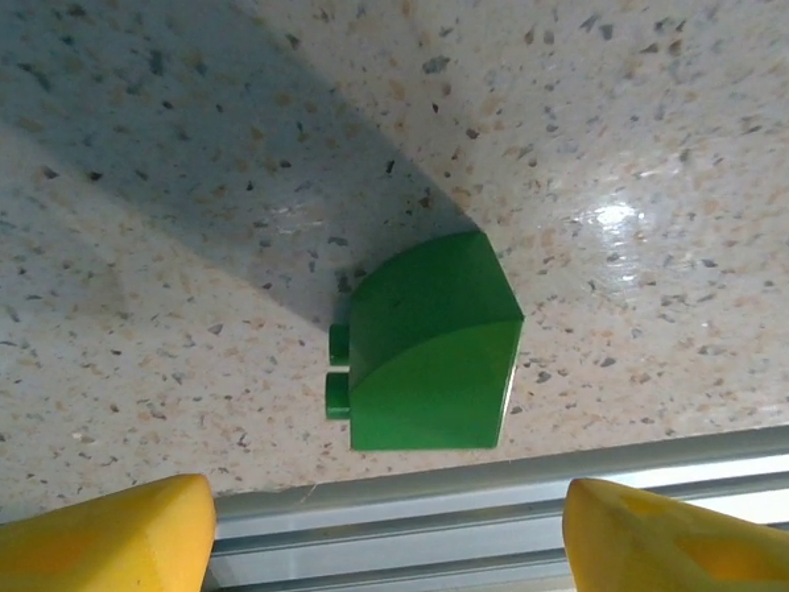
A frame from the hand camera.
* **the metal rail from fingertips, gripper axes:** Right 3.2 cm, down 6.4 cm, forward 4.9 cm.
* **horizontal and vertical fingertip correction for the green lego:** Right 0.6 cm, up 3.0 cm.
